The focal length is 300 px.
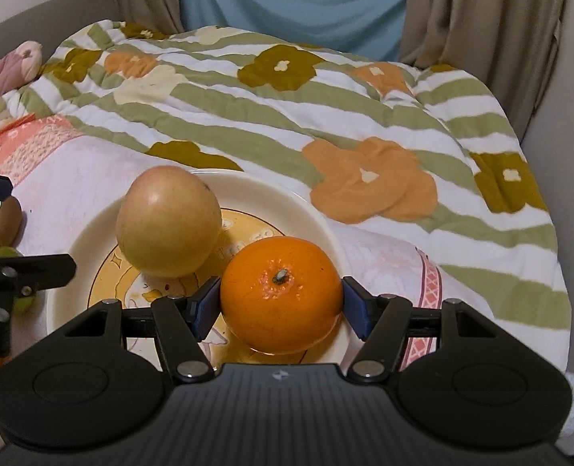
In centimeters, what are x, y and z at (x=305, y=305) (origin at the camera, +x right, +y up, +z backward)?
(0.7, -2.9, -11.7)

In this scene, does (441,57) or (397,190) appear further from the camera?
(441,57)

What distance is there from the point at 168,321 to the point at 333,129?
2.062ft

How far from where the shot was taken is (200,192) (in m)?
0.170

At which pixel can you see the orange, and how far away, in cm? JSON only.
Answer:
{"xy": [280, 295], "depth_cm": 11.7}

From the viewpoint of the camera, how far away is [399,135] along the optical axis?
0.616 m

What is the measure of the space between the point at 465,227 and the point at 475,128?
40.8cm

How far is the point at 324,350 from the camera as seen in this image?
0.146 metres

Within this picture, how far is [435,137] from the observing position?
0.591m

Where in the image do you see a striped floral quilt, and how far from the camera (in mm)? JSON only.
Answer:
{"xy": [315, 97], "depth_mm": 673}

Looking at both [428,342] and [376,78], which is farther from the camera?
[376,78]

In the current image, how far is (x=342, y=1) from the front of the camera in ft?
3.282

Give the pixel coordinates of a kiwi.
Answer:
[3,221]

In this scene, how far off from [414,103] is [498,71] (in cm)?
54.1

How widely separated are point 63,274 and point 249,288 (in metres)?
0.097

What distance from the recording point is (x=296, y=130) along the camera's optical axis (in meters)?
0.641

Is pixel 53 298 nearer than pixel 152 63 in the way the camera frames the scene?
Yes

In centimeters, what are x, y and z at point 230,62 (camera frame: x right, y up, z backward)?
(-18.2, 55.2, -84.7)

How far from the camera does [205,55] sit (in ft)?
2.931

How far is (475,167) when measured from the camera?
1.900 feet
